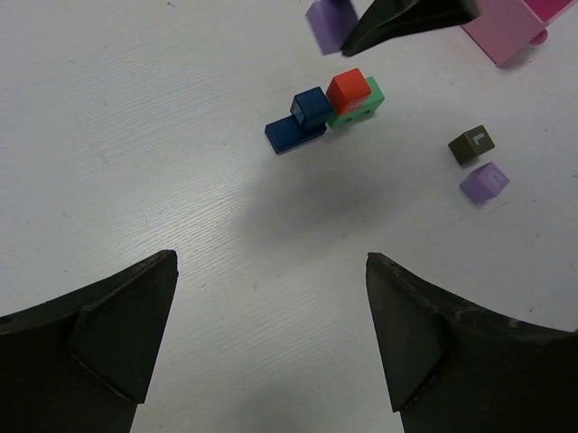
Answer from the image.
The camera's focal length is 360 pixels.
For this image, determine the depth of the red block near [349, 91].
approximately 33.8 cm
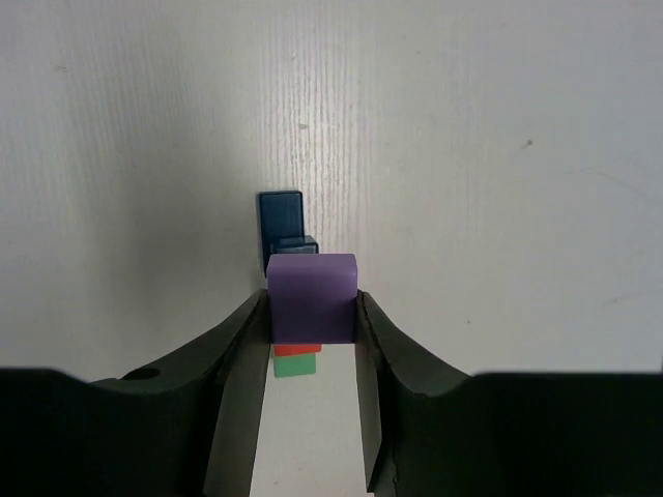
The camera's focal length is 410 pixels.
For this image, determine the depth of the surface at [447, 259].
approximately 32.6 cm
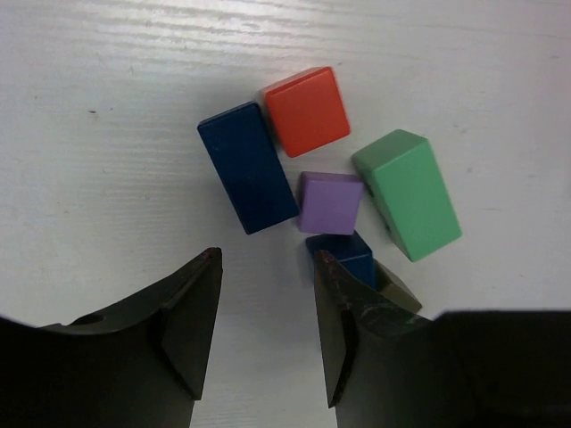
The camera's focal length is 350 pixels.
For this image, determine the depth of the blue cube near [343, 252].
approximately 17.9 cm
